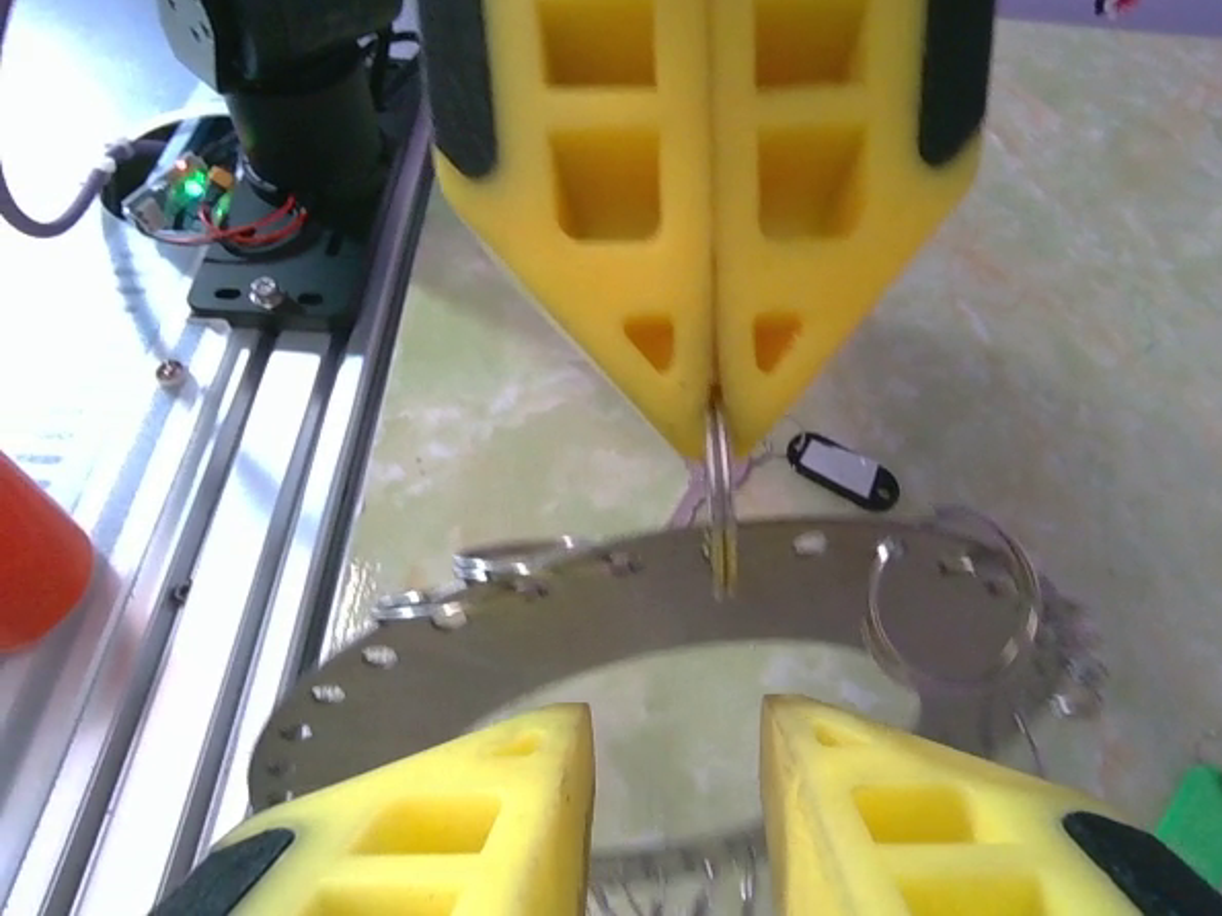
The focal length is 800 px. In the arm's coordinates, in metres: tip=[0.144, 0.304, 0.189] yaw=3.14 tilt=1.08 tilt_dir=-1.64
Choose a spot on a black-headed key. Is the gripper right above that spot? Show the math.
Black-headed key: pixel (843, 469)
Going straight down, the gripper lands at: (605, 909)
Offset right in the image ≈ 0.092 m
Offset up in the image ≈ 0.154 m
Image right, in the arm's axes = (cos(yaw), sin(yaw)) = (cos(3.14), sin(3.14)) = (-1.000, 0.002)
Image up, in the arm's axes = (-sin(yaw), cos(yaw)) = (-0.002, -1.000)
Move = offset right * image right + offset up * image up = 0.092 * (-1.000, 0.002) + 0.154 * (-0.002, -1.000) = (-0.092, -0.154) m
Target = tip + move = (0.144, 0.304) + (-0.092, -0.154) = (0.052, 0.150) m
Length of the move = sqrt((-0.092)^2 + (-0.154)^2) = 0.179 m
Lined up (within 0.02 m)? 0.179 >= 0.02, so no
